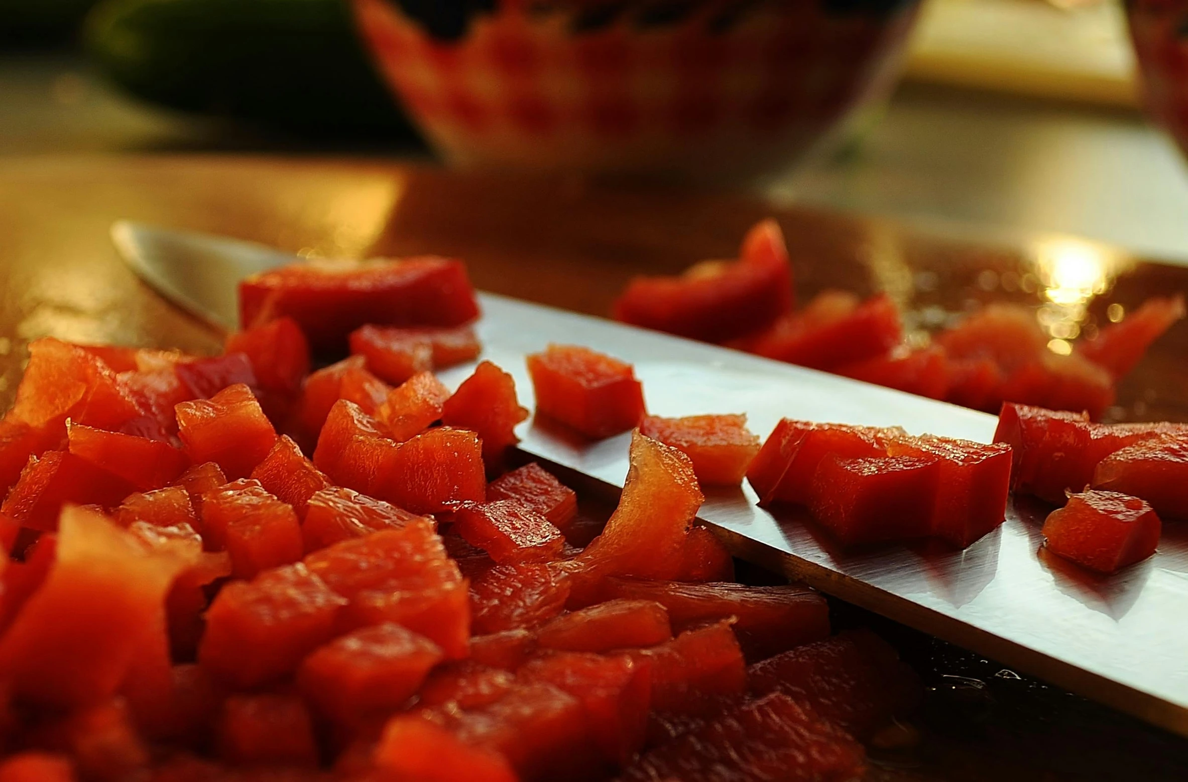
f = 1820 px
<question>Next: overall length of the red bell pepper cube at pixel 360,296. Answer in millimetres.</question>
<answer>around 30 millimeters</answer>
